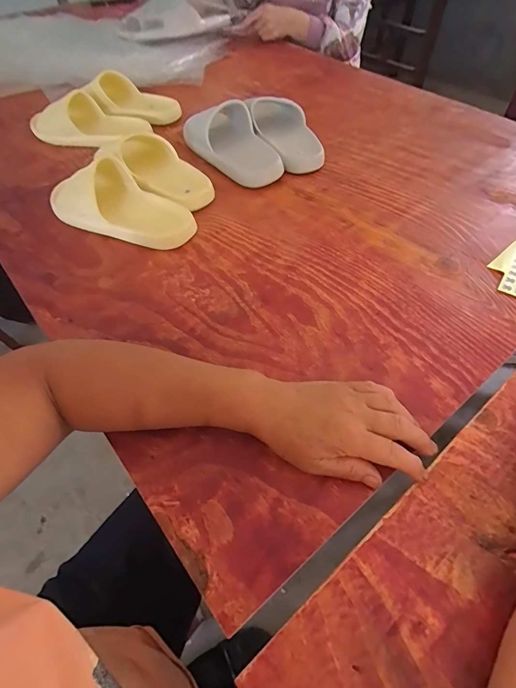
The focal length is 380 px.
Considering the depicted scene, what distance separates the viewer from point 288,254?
51.8 cm

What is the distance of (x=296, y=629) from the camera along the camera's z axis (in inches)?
10.66

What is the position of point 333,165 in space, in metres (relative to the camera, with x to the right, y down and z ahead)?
(0.135, -0.318, 0.672)

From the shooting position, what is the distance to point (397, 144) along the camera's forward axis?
0.70 metres

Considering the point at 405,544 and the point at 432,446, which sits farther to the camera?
the point at 432,446

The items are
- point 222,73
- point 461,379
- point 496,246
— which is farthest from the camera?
point 222,73

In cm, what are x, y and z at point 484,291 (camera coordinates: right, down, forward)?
(28.1, -6.6, 46.8)

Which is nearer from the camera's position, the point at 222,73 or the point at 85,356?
the point at 85,356

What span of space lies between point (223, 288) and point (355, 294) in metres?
0.17

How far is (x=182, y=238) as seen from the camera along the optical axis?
52.8 cm

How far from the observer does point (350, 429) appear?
305mm

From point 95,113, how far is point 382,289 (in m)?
0.68

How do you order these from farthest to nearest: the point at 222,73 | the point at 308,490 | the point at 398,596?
1. the point at 222,73
2. the point at 308,490
3. the point at 398,596

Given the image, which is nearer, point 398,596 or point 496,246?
point 398,596

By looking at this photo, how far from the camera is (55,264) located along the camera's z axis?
52.3 cm

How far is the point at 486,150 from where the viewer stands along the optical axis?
2.278 ft

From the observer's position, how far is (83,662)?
239mm

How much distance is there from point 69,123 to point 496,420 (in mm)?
860

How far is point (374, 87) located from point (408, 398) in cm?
85.5

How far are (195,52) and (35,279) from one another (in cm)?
88.6

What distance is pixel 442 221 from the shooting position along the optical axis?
0.56 metres

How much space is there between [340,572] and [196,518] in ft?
0.40

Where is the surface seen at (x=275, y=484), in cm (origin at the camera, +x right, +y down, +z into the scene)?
(1.6, 12.3, 33.2)
